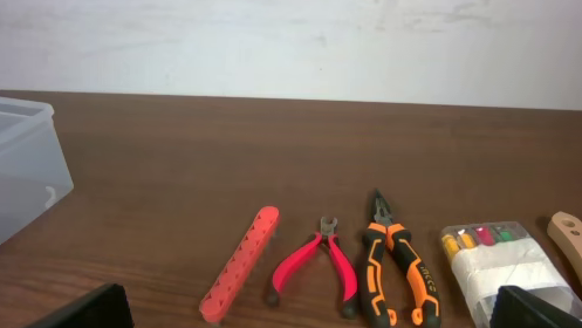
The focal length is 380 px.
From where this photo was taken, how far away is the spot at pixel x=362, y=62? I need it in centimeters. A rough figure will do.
roughly 59 centimeters

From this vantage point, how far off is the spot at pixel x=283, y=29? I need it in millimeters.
roughly 588 millimeters

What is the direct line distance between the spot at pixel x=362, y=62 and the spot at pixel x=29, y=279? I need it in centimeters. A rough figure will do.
roughly 50 centimeters

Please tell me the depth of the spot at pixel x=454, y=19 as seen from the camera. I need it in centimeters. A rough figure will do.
roughly 53 centimeters

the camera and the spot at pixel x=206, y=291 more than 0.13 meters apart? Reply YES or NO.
YES

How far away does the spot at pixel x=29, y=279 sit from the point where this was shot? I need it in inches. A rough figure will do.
roughly 13 inches

